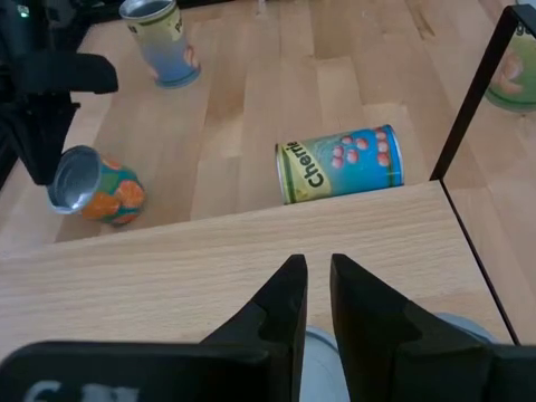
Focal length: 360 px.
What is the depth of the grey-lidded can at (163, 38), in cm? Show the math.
Physical span ≈ 5.9 cm
Edge pixels: (141, 50), (182, 28)
Span in pixels = √((182 − 141)² + (50 − 28)²) = 47 px
Depth = focal length × physical span ÷ span in pixels = 360 × 5.9 ÷ 47 = 45.2 cm
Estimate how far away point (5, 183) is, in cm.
42.4
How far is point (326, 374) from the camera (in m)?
0.170
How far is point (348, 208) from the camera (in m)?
0.283
